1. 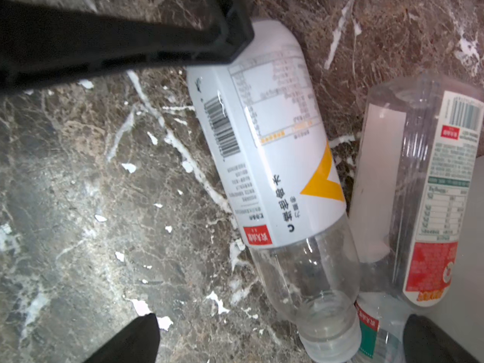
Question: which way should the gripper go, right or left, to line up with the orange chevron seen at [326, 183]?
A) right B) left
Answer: A

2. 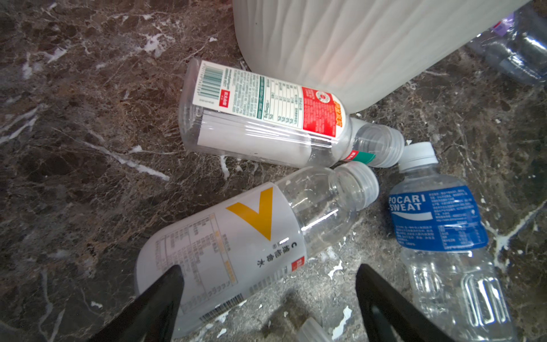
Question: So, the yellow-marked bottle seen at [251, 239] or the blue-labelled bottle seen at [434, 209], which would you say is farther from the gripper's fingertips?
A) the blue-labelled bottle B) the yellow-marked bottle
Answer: A

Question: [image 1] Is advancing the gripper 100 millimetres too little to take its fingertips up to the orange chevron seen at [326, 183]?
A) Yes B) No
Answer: B

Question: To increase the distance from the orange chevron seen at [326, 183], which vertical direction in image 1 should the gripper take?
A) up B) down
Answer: B

